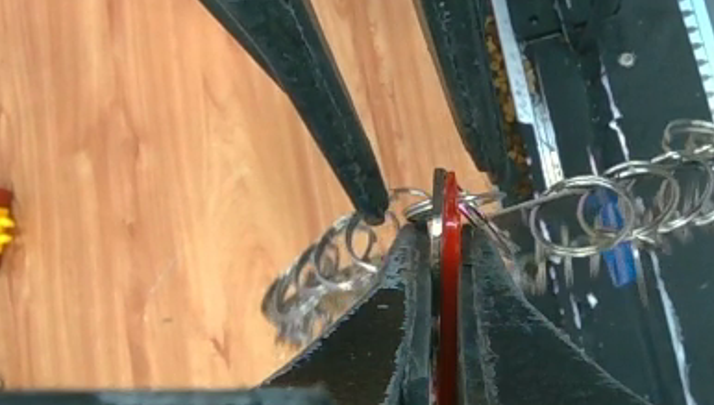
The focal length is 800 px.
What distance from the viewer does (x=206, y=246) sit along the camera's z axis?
568 millimetres

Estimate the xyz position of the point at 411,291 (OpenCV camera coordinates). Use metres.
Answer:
(0.008, 0.012, 0.107)

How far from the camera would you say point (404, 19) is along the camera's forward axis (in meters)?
0.54

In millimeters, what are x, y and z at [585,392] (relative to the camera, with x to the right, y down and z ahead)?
(21, 18, 74)

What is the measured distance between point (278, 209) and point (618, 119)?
232 millimetres

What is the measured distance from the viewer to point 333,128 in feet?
0.47

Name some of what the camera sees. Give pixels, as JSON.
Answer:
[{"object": "blue key", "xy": [620, 265]}]

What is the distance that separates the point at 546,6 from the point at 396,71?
0.353 feet

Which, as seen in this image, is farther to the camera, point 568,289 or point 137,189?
point 137,189

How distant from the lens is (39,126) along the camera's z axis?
24.92 inches

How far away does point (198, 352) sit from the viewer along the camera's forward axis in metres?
0.56

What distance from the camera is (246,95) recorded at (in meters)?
0.57

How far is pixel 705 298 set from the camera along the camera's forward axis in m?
0.44

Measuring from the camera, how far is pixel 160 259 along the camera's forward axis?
1.901 ft

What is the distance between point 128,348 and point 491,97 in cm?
48.4

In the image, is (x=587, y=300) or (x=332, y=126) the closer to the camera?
(x=332, y=126)

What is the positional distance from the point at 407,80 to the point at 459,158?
0.06 m
